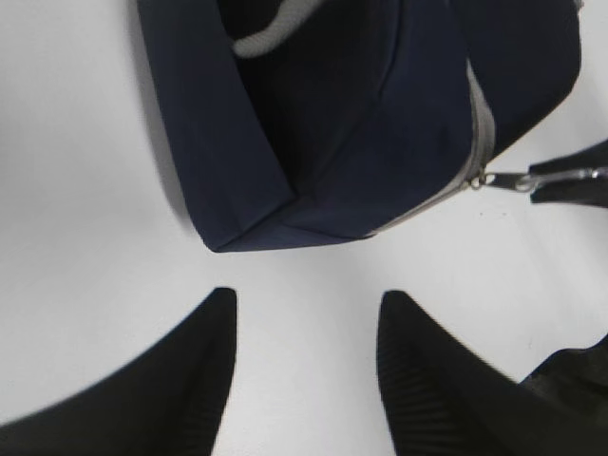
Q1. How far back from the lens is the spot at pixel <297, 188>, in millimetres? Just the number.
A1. 214

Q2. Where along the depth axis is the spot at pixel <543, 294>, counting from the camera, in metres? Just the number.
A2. 0.461

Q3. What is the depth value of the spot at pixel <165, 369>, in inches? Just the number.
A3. 3.1

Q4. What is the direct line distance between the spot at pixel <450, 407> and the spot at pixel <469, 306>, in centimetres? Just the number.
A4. 38.5

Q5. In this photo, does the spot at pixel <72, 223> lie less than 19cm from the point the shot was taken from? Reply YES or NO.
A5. NO

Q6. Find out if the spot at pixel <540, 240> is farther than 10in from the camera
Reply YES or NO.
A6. YES

